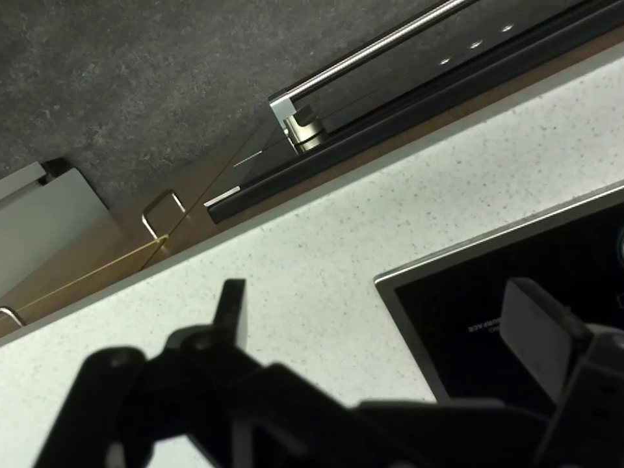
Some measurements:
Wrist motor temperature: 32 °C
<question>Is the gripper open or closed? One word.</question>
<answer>Open</answer>
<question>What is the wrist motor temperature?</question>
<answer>The wrist motor temperature is 32 °C.</answer>
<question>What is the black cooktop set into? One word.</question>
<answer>Counter</answer>
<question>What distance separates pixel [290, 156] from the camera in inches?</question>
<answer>About 18.4 in.</answer>
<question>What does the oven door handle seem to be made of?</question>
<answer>Shiny metal</answer>
